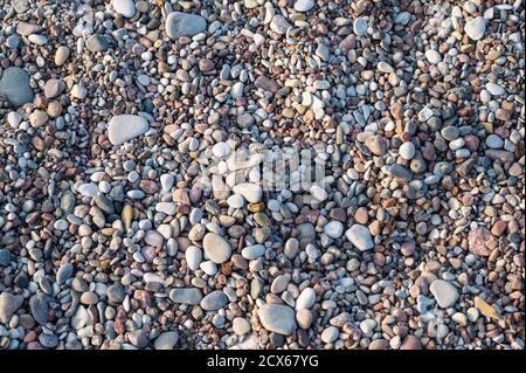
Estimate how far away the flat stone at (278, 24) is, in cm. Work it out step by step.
Edge pixels: (271, 19), (287, 30)
Physical size: about 6.9 cm
Size in the image = sqrt((287 - 271)^2 + (30 - 19)^2) = 19 px
Focal length: about 660 px
Depth = focal length * physical size / size in the image = 660 * 6.9 / 19 = 239.7 cm
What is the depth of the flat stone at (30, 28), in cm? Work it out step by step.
Edge pixels: (16, 25), (41, 30)
Physical size: about 9.2 cm
Size in the image = sqrt((41 - 16)^2 + (30 - 25)^2) = 25 px
Depth = focal length * physical size / size in the image = 660 * 9.2 / 25 = 242.9 cm
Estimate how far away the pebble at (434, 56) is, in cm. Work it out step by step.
Edge pixels: (425, 56), (441, 56)
Physical size: about 5.5 cm
Size in the image = 441 - 425 = 16 px
Depth = focal length * physical size / size in the image = 660 * 5.5 / 16 = 226.9 cm
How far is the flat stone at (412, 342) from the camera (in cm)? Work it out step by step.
Edge pixels: (399, 347), (422, 347)
Physical size: about 6.8 cm
Size in the image = 422 - 399 = 23 px
Depth = focal length * physical size / size in the image = 660 * 6.8 / 23 = 195.1 cm
